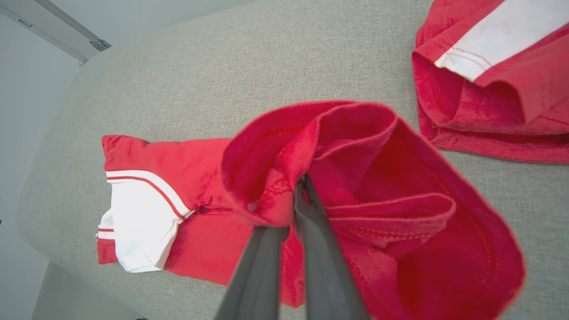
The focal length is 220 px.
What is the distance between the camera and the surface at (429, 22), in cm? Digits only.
17.5
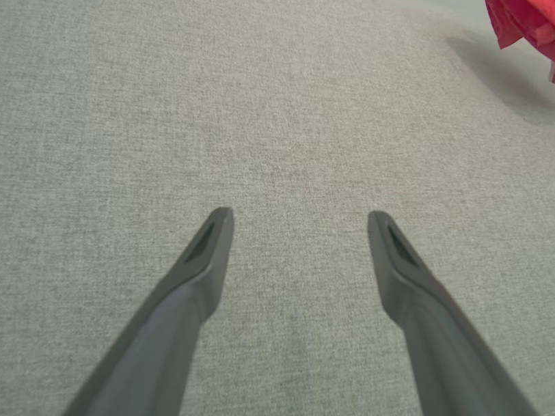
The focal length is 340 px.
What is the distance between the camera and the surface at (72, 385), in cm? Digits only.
11.8
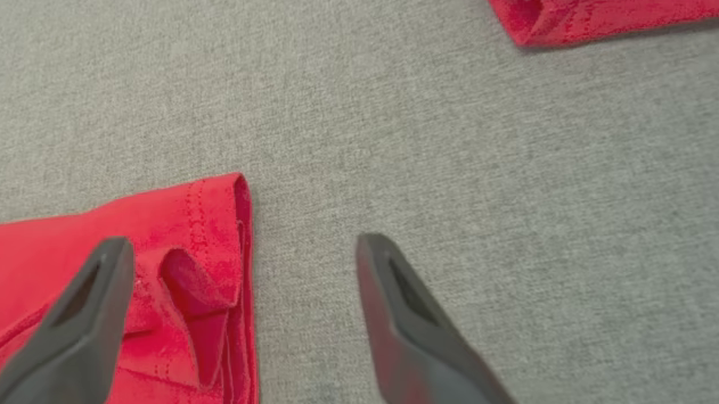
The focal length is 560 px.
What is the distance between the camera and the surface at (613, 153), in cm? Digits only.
18.4
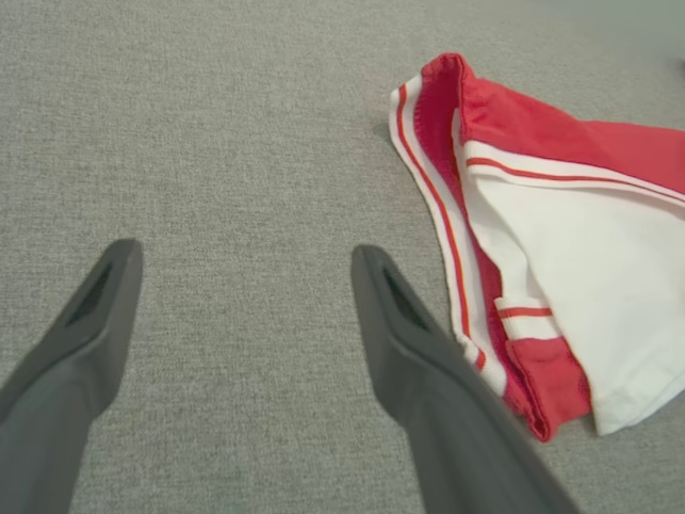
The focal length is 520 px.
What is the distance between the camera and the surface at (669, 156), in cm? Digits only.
33.2
